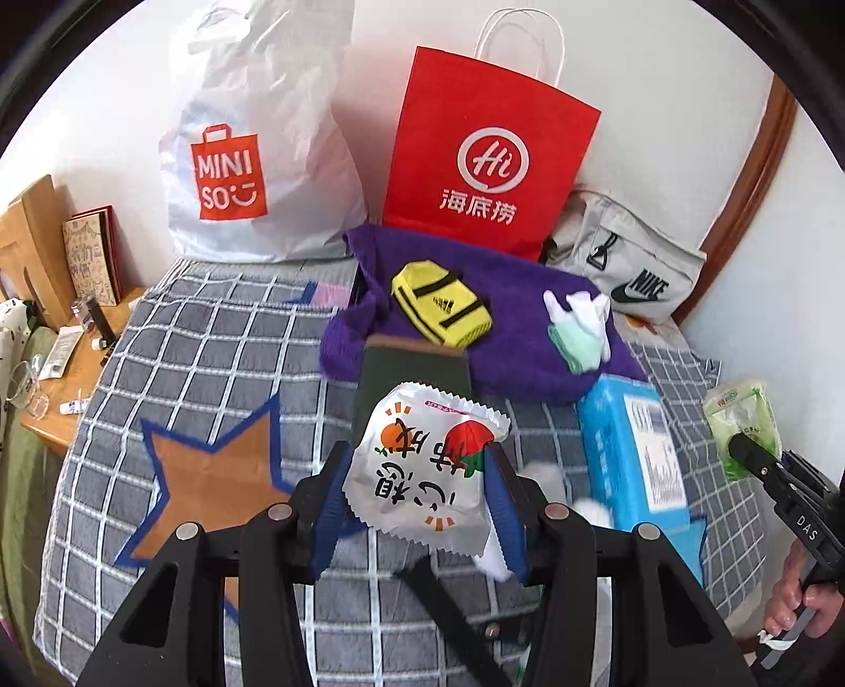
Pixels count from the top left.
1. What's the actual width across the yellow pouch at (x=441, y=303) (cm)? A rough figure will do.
11 centimetres
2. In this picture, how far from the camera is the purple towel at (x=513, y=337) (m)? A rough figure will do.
0.35 metres
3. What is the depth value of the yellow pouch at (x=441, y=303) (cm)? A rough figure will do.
33 centimetres
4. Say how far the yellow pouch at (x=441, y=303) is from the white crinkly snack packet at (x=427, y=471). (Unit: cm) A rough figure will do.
24 centimetres
